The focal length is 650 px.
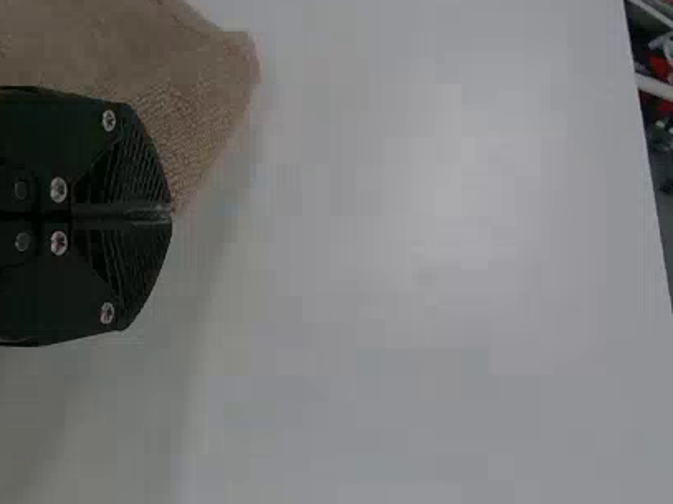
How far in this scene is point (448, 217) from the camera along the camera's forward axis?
31.4 centimetres

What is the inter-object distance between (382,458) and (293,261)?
3.33 inches

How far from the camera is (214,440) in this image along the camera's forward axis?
0.751ft

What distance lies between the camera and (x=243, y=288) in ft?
0.828

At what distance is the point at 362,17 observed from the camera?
33.5 cm

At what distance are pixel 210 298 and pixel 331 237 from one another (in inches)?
2.39

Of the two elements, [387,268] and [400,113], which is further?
[400,113]

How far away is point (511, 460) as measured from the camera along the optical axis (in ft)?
0.927

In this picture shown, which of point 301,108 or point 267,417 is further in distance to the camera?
point 301,108

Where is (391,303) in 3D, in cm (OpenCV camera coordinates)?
(2.4, 2.2, 28.2)

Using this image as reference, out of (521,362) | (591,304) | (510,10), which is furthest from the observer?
(510,10)

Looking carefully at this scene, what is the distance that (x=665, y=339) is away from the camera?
1.174ft

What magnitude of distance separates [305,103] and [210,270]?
9.5 centimetres

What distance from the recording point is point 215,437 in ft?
0.753

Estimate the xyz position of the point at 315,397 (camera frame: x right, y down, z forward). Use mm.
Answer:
(-8, 55, 252)

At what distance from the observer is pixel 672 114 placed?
5.753 feet

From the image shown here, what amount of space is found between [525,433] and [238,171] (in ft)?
0.560

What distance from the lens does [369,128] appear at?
12.21 inches

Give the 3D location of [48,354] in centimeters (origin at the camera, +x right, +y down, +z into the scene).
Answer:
(-8.9, 3.2, 21.3)

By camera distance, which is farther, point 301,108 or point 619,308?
point 619,308

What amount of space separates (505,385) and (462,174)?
0.107m

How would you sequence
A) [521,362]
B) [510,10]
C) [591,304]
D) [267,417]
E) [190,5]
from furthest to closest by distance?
[510,10], [591,304], [521,362], [190,5], [267,417]

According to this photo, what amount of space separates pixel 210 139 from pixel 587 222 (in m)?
0.223
